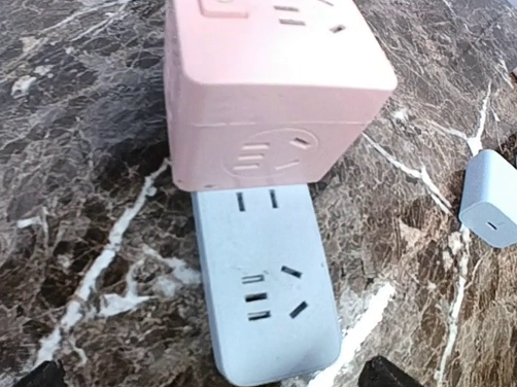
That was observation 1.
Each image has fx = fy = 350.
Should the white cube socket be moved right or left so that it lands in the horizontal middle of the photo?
Left
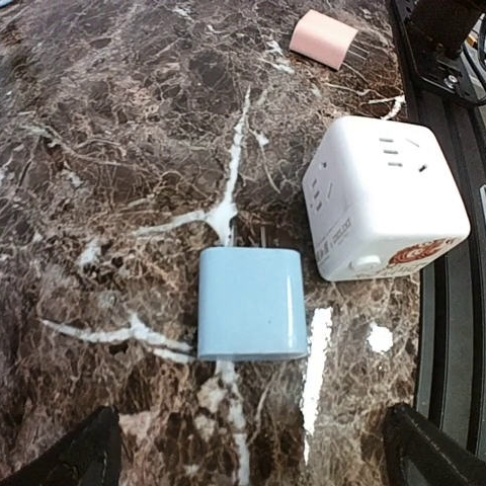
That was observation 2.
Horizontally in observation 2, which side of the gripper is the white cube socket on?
Right
